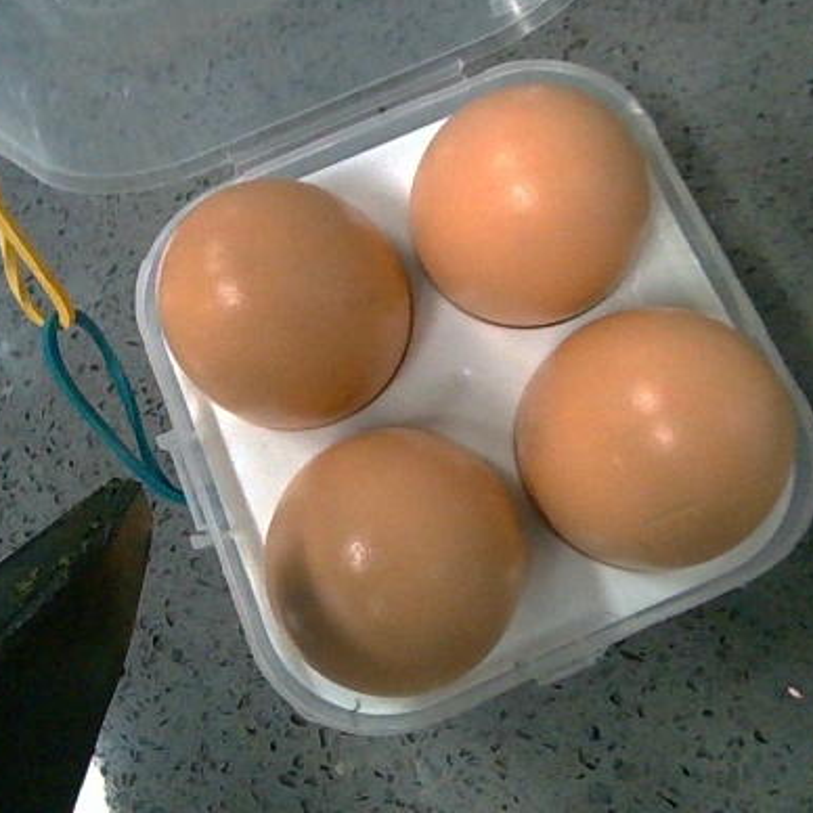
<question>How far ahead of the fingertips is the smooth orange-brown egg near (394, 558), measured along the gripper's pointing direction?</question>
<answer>About 0.9 cm.</answer>
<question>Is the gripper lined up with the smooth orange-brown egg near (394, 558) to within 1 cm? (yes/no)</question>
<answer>No</answer>
